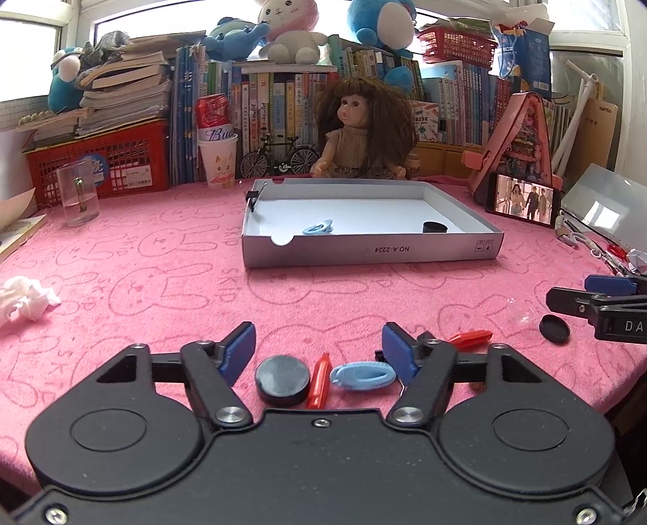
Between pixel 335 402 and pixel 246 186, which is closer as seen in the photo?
pixel 335 402

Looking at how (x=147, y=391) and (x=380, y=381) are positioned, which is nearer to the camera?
(x=147, y=391)

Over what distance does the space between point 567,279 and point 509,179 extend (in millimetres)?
258

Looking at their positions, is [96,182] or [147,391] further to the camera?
[96,182]

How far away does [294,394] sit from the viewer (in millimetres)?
156

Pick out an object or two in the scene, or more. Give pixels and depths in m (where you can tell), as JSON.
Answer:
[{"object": "glass", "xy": [79, 198]}, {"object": "red basket", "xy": [101, 161], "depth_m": 0.494}, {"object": "light blue clip", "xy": [361, 375], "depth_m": 0.168}, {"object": "red clip", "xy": [318, 380], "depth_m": 0.165}, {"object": "black cap", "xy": [435, 227]}, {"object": "doll", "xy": [364, 133], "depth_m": 0.538}]

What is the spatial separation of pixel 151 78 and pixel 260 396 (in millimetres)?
591

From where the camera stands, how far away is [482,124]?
68.7cm

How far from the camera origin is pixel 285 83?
0.578 meters

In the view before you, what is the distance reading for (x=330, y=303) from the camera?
25.0 centimetres

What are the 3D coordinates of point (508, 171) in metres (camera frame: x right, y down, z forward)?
(0.367, -0.162, 0.496)

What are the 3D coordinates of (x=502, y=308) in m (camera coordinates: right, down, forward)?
(0.172, 0.052, 0.247)

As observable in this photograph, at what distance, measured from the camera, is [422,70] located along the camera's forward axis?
2.270 feet

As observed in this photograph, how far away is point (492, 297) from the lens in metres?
0.263

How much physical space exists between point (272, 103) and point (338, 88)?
0.156 meters

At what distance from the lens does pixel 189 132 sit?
539 millimetres

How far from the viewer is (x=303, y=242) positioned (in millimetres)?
283

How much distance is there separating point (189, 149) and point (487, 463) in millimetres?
651
